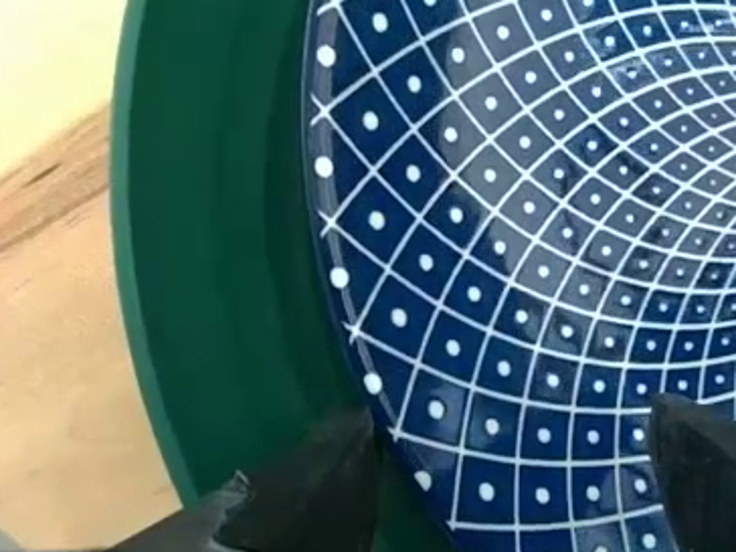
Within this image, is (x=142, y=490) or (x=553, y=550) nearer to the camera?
(x=553, y=550)

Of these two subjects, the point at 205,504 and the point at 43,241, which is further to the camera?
the point at 43,241

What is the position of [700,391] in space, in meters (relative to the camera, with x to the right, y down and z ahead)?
(0.069, 0.024, 0.128)

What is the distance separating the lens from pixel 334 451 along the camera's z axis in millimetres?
81

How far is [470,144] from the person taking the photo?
126mm

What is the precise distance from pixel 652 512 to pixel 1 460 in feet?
0.428

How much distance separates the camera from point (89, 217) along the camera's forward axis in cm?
14.5

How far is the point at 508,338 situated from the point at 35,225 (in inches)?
3.92

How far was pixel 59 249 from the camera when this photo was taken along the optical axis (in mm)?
145

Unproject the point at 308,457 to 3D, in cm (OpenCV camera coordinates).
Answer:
(-0.7, 2.2, 7.9)

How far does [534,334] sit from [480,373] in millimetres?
14

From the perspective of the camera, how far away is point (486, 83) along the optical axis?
0.127 m

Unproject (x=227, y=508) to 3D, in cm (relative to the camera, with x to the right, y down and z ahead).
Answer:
(-1.4, 2.4, 6.8)

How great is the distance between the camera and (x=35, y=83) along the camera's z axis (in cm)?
14.8

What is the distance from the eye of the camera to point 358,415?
0.312 feet

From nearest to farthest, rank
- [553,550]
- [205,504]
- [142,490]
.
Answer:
[205,504], [553,550], [142,490]

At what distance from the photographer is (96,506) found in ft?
0.457

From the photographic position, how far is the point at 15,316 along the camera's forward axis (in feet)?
0.472

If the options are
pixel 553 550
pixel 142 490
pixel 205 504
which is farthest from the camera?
pixel 142 490

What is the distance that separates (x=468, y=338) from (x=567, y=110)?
5.1cm

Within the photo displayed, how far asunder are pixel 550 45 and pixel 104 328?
0.108m

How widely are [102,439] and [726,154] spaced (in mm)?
144

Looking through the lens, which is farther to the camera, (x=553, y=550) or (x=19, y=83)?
(x=19, y=83)
